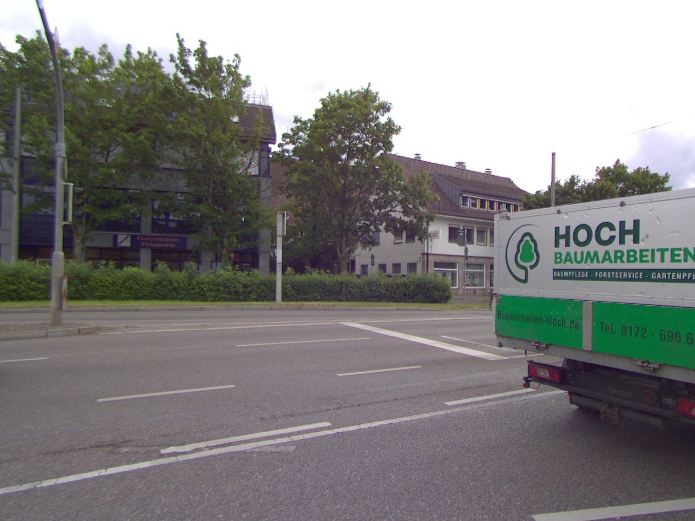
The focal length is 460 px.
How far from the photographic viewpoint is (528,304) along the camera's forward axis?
3.26 metres

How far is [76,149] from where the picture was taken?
24.7 meters

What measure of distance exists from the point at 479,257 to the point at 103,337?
8789 mm

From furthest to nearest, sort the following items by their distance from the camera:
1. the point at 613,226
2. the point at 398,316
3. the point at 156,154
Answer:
the point at 156,154 > the point at 398,316 > the point at 613,226

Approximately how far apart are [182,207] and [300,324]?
1766 centimetres

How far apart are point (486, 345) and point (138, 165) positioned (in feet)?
87.0

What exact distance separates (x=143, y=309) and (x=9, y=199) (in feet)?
65.2

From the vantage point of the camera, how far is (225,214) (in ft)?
91.1

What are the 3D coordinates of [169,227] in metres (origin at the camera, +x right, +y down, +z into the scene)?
(-11.79, -2.08, 31.40)

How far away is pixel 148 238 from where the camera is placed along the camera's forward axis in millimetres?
30708

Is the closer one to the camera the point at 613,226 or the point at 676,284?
the point at 676,284

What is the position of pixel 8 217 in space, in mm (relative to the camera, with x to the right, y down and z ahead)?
(-20322, -2457, 28919)

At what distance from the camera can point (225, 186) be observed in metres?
26.6

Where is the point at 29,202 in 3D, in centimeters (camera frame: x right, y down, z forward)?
(-1745, -307, 2645)

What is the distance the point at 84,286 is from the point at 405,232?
24553mm

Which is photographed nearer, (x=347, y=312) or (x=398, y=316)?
(x=398, y=316)

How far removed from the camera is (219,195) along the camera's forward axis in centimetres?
2723

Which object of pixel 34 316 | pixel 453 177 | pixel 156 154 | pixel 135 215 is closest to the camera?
pixel 34 316

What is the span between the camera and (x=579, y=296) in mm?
2930

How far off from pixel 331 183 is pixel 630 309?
2780 centimetres

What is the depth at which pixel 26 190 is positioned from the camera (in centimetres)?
2710

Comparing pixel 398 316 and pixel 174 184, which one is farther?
pixel 174 184

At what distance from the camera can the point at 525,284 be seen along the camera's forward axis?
3302mm
